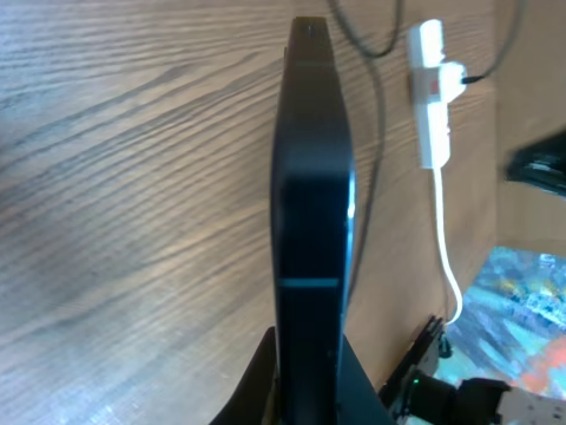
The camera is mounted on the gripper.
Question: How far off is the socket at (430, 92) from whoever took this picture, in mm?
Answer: 507

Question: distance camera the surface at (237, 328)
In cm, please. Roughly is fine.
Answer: 35

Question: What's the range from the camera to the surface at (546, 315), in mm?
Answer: 951

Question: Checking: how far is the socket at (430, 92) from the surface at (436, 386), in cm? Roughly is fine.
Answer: 42

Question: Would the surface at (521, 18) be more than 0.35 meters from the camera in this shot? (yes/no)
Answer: Yes.

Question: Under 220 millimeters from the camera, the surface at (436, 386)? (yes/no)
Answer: No.

